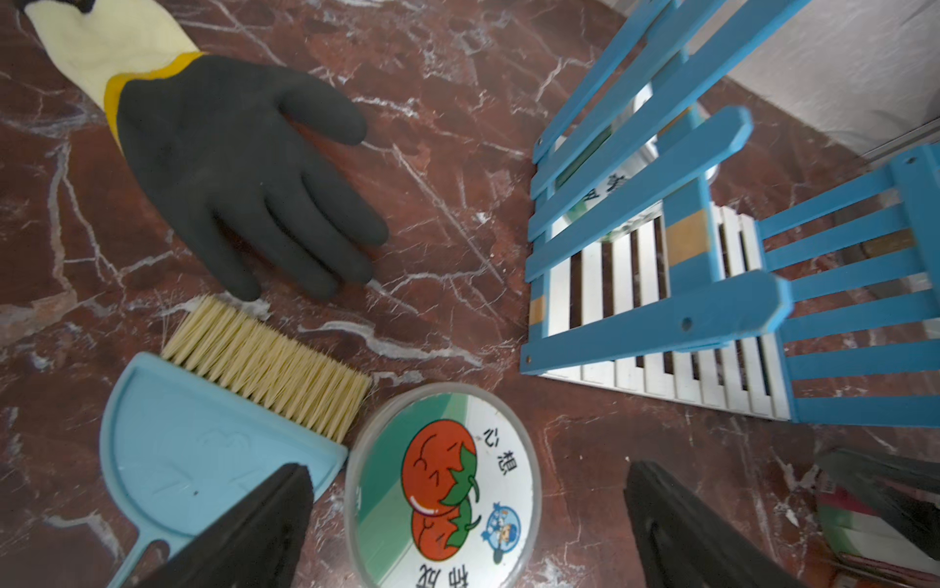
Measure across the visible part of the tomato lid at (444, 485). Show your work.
Physical size ≈ 8.2 cm
Endpoints: (345, 485), (540, 485)
Size in pixels = 540 - 345 = 195 px
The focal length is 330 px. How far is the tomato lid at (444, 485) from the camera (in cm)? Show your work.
Distance from the camera = focal length · physical size / size in pixels = 330 · 8.2 / 195 = 13.9 cm
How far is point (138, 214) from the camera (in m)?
0.195
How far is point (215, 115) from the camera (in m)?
0.207
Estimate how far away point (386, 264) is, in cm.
24.0
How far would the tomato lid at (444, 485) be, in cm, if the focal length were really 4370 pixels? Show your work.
Distance from the camera = focal length · physical size / size in pixels = 4370 · 8.2 / 195 = 183.8 cm
